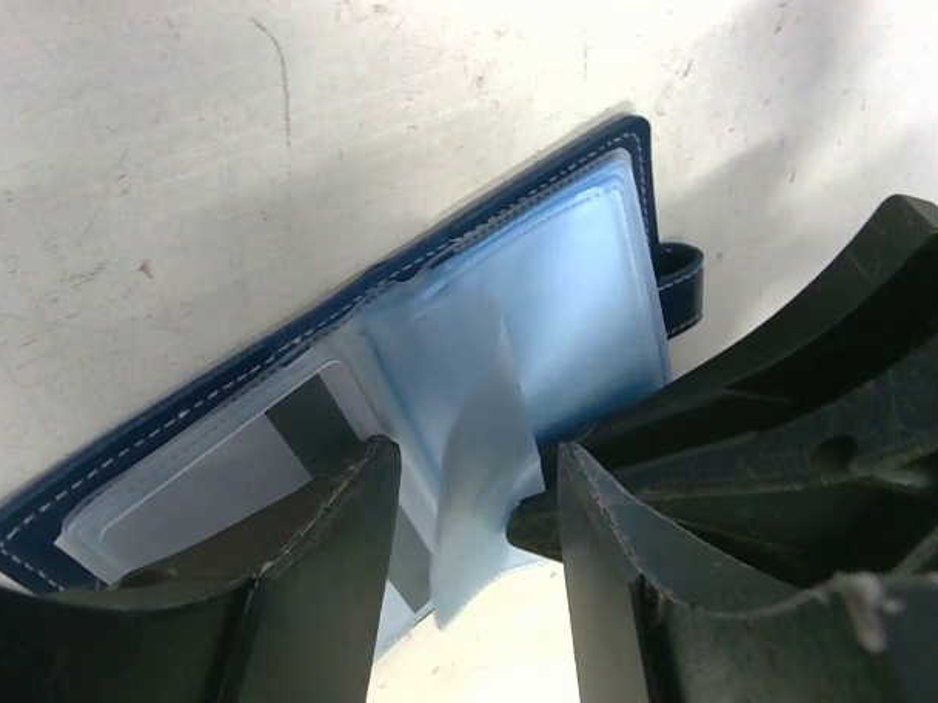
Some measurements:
<question>If someone blew on the strap at (680, 261) from the side facing away from the middle of the photo, which way would it drift in the image, left or right?</question>
<answer>Left.</answer>
<question>Someone behind the camera is looking at the wallet at (489, 339). Which way should they turn their head to see the strap at (680, 261), left or right?</question>
<answer>Right.</answer>
